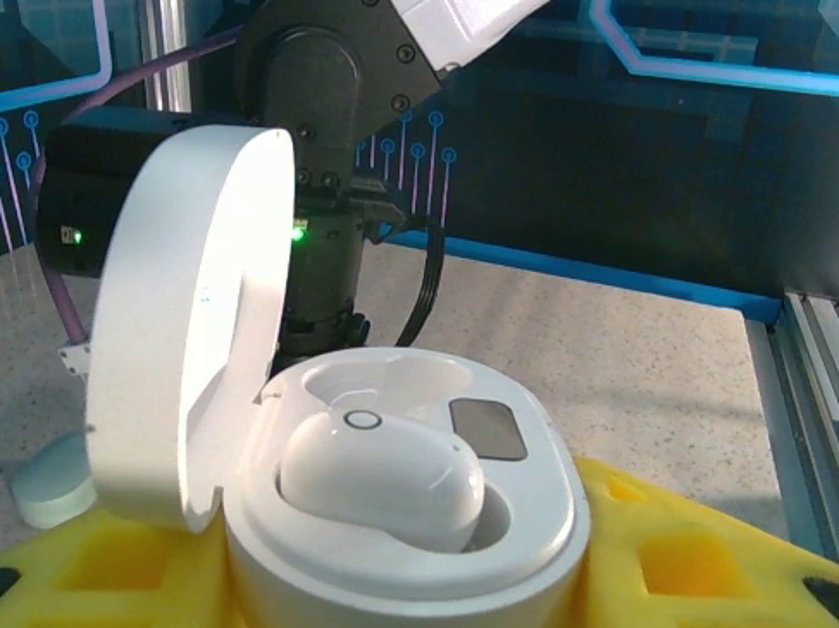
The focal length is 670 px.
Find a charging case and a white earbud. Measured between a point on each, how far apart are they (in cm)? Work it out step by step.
Charging case: at (164, 300), depth: about 6.0 cm
White earbud: at (402, 477), depth: about 6.9 cm
Gap in the image plane: about 2.8 cm
Depth gap = 6.9 - 6.0 = 0.9 cm
Distance = sqrt(gap in the image plane^2 + depth gap^2) = sqrt(2.8^2 + 0.9^2) = 2.9 cm
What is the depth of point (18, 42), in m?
0.651
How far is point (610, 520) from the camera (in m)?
0.071
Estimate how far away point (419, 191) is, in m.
0.784
